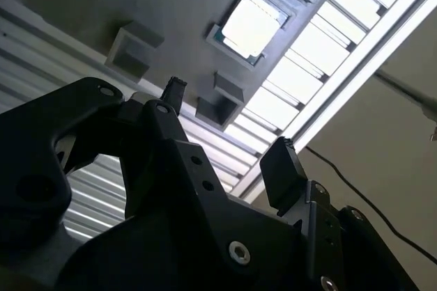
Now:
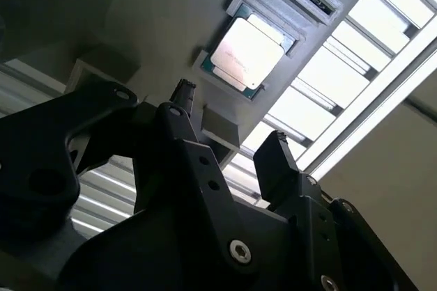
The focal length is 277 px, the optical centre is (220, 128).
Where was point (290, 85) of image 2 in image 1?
[285, 55]
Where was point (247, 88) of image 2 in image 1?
[250, 55]
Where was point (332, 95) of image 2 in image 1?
[320, 65]
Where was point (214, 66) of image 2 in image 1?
[224, 37]
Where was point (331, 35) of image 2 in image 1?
[317, 13]
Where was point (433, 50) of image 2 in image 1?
[399, 26]
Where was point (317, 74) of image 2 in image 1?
[307, 46]
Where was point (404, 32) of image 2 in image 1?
[376, 12]
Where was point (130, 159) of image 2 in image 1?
hidden
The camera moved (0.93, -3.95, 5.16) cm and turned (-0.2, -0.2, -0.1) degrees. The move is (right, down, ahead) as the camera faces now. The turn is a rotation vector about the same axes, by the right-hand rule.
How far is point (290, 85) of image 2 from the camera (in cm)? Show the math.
Match in image 1: (285, 55)
Lens distortion: small
Corrected for the turn = (285, 55) rotated by (0.2, 0.2, 0.1) degrees = (286, 54)
Disparity in y = 54 - 85 = -31 px
Pixels from centre = 54 - 128 = -74 px
Depth = (focal length · move down - pixels from centre · move ahead) / disparity = (277 · (-3.95) - (-74) · 5.16) / (-31) = (-1094.15 - (-381.84)) / (-31) = -712.31 / (-31) = 23.0 cm
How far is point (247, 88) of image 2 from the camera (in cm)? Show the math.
Match in image 1: (250, 55)
Lens distortion: small
Corrected for the turn = (250, 55) rotated by (0.2, 0.2, 0.1) degrees = (251, 54)
Disparity in y = 54 - 88 = -34 px
Pixels from centre = 54 - 128 = -74 px
Depth = (focal length · move down - pixels from centre · move ahead) / disparity = (277 · (-3.95) - (-74) · 5.16) / (-34) = (-1094.15 - (-381.84)) / (-34) = -712.31 / (-34) = 21.0 cm
